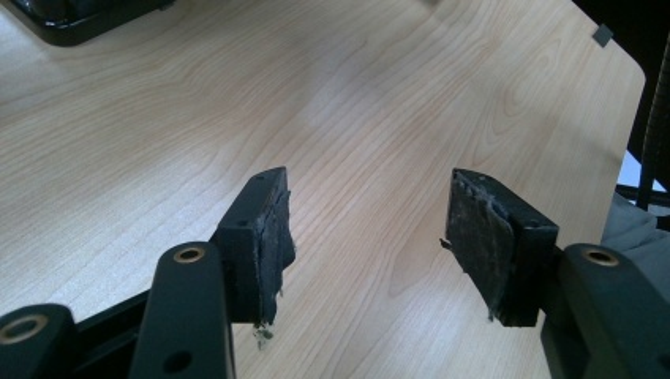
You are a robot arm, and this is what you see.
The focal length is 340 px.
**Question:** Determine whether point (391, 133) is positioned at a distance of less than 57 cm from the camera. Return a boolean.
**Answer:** True

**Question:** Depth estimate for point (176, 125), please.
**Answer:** About 19.2 cm

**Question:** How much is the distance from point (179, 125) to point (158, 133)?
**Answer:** About 1.2 cm

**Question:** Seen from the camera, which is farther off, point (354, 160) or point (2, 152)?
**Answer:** Point (354, 160)

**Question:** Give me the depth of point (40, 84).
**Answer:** About 17.5 cm

